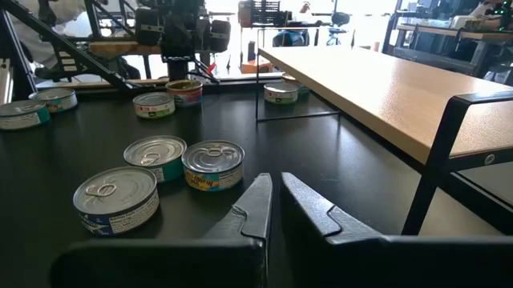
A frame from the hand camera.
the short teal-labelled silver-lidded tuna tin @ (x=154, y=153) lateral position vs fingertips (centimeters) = left by 14.9
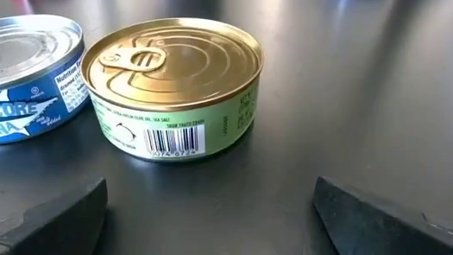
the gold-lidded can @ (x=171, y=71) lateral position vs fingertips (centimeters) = left by 1.8
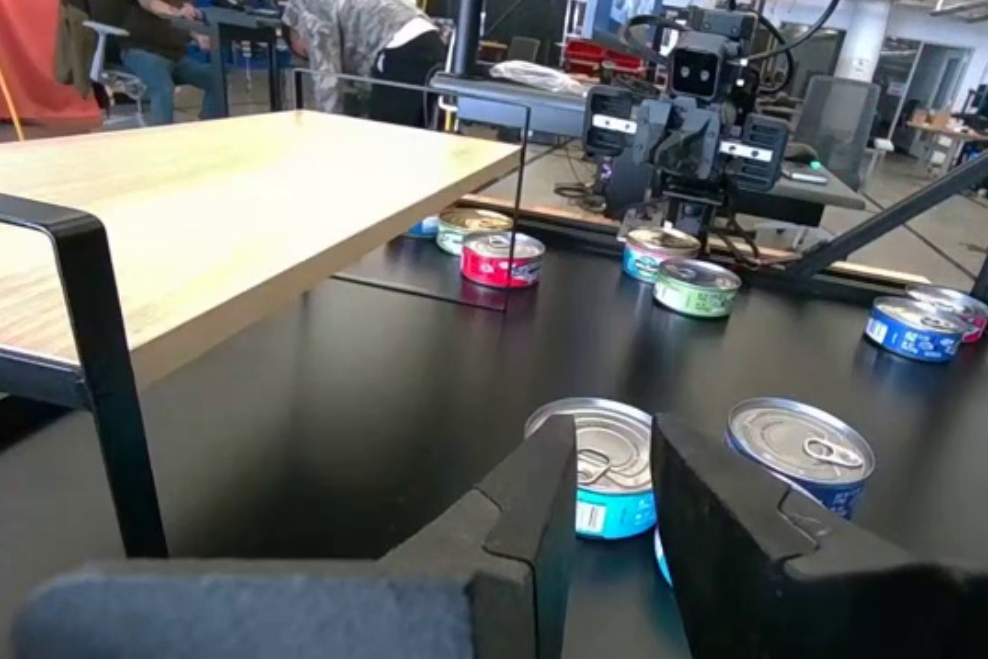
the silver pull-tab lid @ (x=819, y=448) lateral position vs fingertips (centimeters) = right by 14.7
